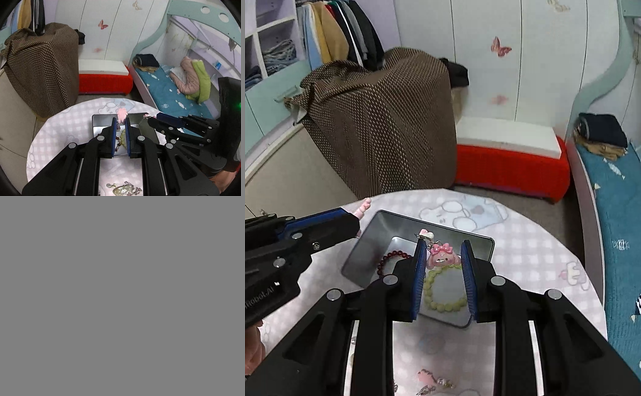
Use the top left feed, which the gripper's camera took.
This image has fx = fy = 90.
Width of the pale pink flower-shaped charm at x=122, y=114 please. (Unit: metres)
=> Roughly 0.016m
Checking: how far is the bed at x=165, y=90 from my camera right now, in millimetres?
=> Roughly 991mm
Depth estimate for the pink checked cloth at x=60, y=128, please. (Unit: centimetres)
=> Roughly 20.7cm
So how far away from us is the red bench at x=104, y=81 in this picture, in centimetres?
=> Roughly 106.4cm
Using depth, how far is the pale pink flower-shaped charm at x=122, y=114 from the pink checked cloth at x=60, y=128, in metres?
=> Roughly 0.193m
